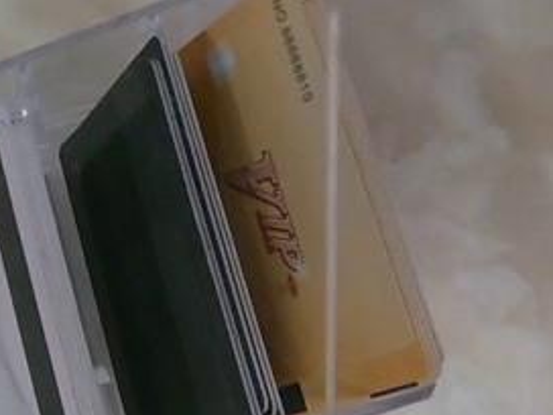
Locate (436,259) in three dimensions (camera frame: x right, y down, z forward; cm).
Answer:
(4.7, 1.5, 23.0)

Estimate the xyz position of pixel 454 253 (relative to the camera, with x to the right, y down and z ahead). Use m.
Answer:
(0.052, 0.013, 0.231)

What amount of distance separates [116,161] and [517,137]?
0.120 m

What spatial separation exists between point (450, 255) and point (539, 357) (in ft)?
0.125

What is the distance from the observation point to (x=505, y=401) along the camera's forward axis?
22.2 cm

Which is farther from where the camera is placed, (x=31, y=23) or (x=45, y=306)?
(x=31, y=23)

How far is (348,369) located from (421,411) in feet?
0.214

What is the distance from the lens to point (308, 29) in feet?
0.562

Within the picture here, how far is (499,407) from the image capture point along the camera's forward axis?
0.221 metres

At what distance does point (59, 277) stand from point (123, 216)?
2.0 centimetres

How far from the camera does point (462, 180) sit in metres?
0.235

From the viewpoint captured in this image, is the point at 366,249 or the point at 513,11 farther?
the point at 513,11

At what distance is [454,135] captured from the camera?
0.238 metres

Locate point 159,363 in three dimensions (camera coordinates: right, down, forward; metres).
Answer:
(-0.026, 0.035, 0.184)

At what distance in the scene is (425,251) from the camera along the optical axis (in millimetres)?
231

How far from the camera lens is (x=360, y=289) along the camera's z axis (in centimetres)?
16.5

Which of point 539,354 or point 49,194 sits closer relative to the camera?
point 49,194

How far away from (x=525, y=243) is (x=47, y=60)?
140mm

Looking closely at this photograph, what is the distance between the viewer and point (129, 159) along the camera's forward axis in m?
0.187

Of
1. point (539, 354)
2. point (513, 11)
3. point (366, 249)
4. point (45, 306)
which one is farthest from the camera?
point (513, 11)

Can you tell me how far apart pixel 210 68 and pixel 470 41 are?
0.095 metres

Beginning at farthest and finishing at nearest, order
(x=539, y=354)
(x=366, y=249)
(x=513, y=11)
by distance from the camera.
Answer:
(x=513, y=11) > (x=539, y=354) > (x=366, y=249)

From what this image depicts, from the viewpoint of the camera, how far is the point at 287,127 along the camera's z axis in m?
0.176
